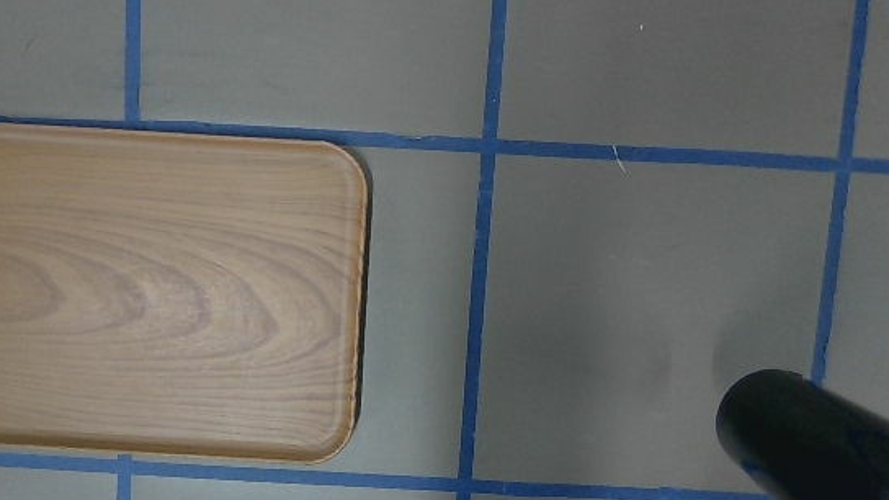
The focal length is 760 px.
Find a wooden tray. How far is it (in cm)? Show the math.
Pixel: (144, 291)
Edges: (123, 448), (142, 133)
Apparent size = √((142 - 123)² + (448 - 133)²) = 316 px
Physical size ≈ 22.2 cm
Depth = focal length × physical size / apparent size = 760 × 22.2 / 316 = 53.4 cm
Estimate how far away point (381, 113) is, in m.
0.52
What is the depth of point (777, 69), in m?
0.51
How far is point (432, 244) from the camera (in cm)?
52.4
